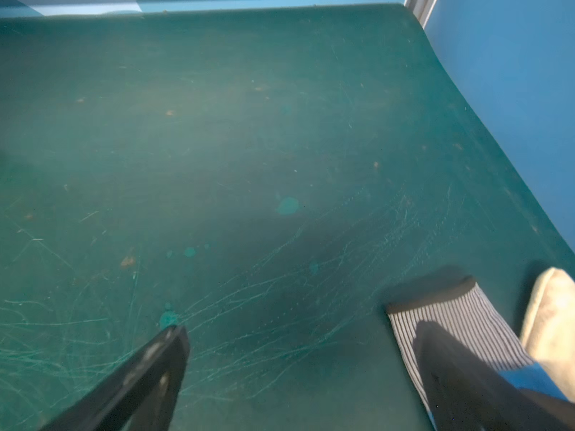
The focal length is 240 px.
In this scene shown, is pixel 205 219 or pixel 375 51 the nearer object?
pixel 205 219

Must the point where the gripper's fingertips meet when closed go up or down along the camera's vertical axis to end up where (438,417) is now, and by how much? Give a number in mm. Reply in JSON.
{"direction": "down", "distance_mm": 21}

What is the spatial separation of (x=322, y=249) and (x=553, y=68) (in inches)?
10.67

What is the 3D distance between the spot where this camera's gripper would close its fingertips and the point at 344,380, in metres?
0.095

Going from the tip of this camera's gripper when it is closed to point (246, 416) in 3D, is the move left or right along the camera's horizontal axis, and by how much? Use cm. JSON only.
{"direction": "left", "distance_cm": 3.0}

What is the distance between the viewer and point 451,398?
8.0 cm

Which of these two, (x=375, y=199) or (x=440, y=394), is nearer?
(x=440, y=394)

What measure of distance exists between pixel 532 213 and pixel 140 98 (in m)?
0.422

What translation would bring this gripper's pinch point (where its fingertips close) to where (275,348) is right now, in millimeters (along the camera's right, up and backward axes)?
(-12, -39, -74)

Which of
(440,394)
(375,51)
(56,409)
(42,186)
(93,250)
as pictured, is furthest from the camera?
(375,51)

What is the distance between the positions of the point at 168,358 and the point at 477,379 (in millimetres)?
97

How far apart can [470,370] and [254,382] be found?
0.133 meters

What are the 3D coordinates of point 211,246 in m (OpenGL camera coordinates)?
(-0.061, -0.023, -0.200)

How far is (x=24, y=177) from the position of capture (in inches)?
8.52

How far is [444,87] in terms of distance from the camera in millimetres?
308

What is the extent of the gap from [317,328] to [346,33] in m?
0.378

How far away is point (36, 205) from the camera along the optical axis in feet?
0.677

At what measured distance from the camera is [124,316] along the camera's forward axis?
0.176 m

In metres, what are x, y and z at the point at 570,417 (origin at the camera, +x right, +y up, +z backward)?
(0.148, -0.098, -0.124)

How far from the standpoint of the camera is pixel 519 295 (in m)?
0.194

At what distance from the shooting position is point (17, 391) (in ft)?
0.514

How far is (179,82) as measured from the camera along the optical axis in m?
0.280

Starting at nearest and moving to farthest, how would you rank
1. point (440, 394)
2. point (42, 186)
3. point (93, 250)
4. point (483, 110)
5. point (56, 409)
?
point (440, 394) → point (56, 409) → point (93, 250) → point (42, 186) → point (483, 110)

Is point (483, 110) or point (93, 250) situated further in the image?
point (483, 110)

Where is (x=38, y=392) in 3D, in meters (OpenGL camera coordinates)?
(-0.149, -0.099, -0.157)

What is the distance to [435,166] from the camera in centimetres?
24.9

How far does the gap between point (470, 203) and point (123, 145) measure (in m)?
0.343
